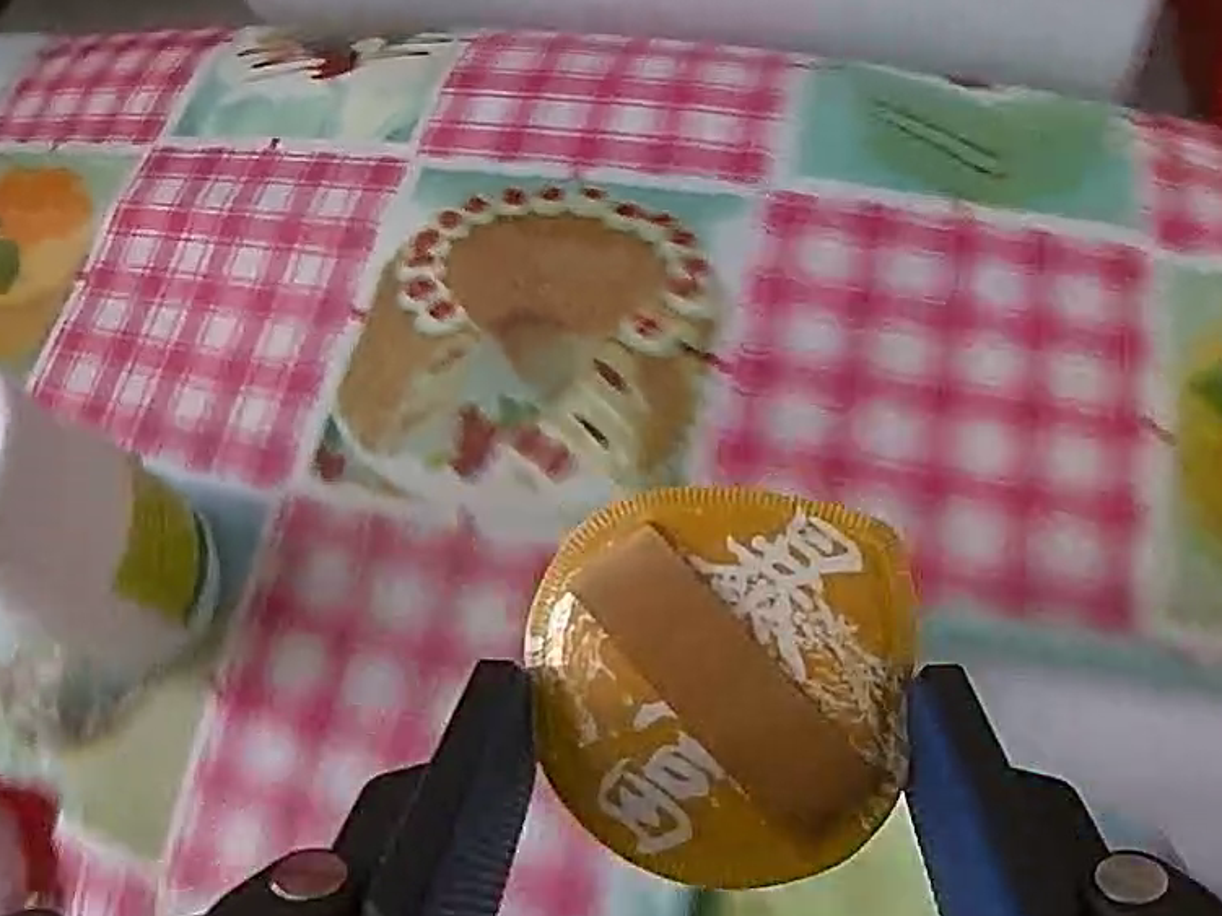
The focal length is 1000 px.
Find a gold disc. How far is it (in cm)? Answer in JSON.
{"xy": [726, 687], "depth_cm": 11.1}
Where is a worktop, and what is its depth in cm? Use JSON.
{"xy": [951, 337], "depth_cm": 28.1}
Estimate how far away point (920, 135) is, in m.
0.311
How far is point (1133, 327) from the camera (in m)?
0.277
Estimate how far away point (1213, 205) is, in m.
0.292
